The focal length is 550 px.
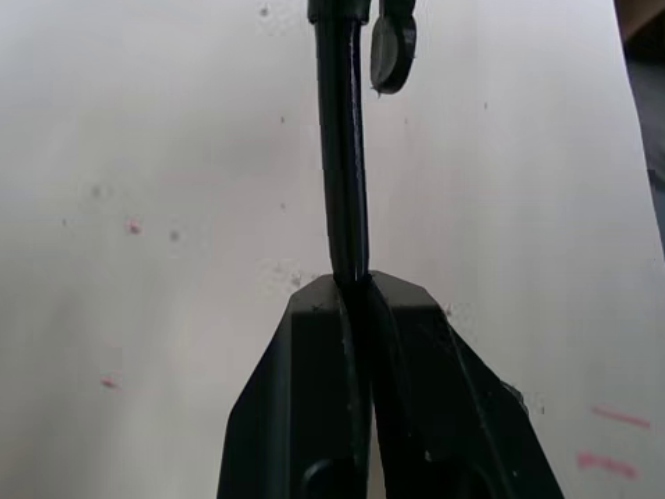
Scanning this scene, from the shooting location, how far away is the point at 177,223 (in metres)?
0.229

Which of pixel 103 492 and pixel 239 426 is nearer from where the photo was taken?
pixel 239 426

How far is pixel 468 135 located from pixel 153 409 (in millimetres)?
204

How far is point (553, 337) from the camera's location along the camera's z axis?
0.730 ft

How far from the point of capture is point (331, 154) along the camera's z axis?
88 mm

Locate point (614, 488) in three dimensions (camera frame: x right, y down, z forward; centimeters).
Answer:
(9.5, 8.1, 19.0)

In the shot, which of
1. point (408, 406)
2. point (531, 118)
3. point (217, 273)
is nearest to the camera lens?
point (408, 406)

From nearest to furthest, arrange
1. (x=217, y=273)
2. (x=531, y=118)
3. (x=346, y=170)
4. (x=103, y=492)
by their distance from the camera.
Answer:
(x=346, y=170)
(x=103, y=492)
(x=217, y=273)
(x=531, y=118)

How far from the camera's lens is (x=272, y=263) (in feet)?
0.733

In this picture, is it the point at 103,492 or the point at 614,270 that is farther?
the point at 614,270

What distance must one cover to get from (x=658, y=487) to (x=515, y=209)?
0.124 m

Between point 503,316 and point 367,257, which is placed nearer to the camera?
point 367,257

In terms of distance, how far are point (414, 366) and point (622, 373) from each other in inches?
7.21

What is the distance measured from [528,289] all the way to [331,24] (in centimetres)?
17.9

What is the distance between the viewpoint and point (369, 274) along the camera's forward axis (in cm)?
9.3

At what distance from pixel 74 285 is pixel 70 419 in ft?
0.172

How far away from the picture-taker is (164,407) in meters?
0.182

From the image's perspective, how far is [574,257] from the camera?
0.249 metres

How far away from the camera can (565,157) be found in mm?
288

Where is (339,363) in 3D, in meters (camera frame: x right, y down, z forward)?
(0.001, 0.014, 0.069)

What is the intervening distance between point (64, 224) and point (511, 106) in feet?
0.787

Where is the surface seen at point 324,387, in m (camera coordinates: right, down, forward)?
(-0.001, 0.016, 0.066)

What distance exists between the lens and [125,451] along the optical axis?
172mm
